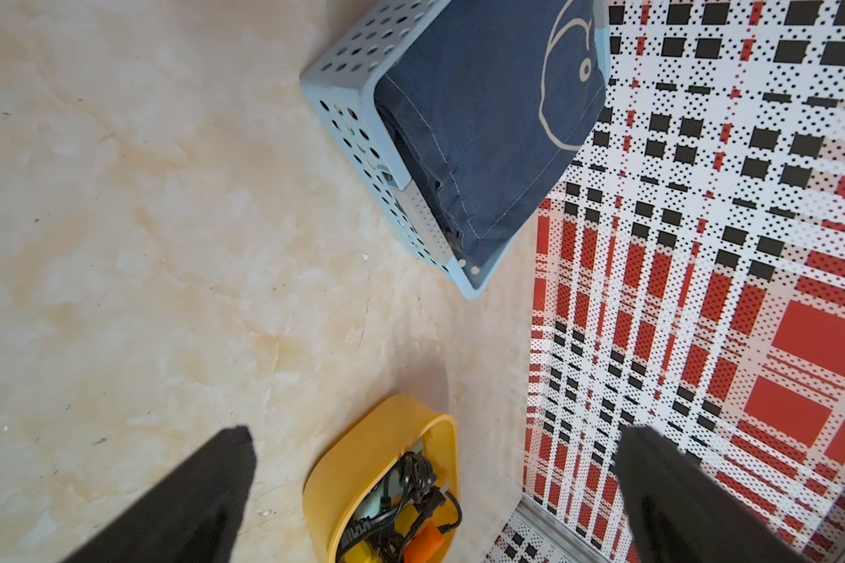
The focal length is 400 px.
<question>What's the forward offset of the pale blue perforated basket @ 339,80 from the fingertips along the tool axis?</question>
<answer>0.176 m.</answer>
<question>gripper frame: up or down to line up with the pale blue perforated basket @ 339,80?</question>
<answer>Up.</answer>
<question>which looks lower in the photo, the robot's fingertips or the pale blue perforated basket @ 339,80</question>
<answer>The robot's fingertips.</answer>
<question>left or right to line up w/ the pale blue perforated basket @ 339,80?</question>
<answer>Left.</answer>
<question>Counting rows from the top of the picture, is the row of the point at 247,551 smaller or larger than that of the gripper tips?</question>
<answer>Larger.</answer>
